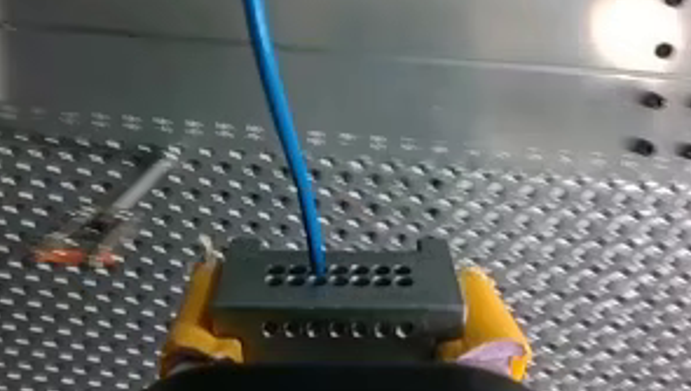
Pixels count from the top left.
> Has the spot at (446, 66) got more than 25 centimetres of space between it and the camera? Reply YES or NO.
YES
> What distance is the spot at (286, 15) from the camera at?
~42.9 centimetres
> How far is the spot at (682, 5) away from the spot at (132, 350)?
~42.6 centimetres
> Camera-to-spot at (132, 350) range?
~50.6 centimetres
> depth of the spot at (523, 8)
~42.5 centimetres
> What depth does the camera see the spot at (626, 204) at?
~46.3 centimetres
